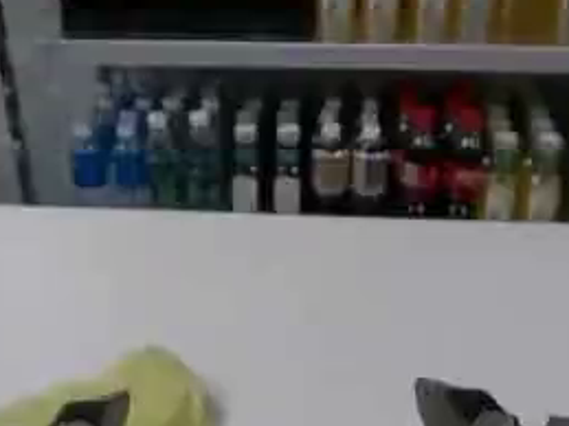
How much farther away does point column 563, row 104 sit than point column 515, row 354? 0.93 metres
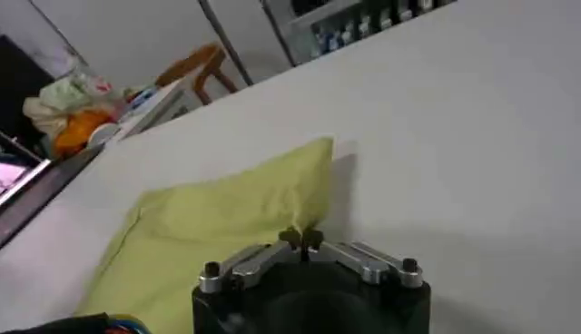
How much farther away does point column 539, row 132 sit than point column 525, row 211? 0.03 metres
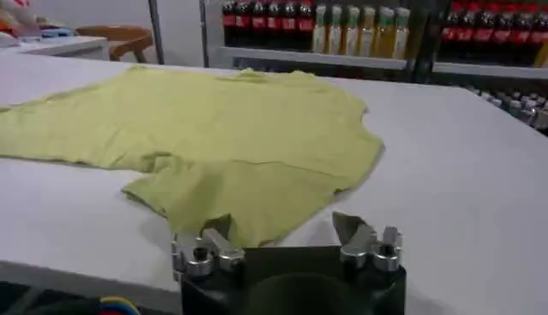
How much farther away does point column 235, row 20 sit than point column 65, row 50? 0.37 metres
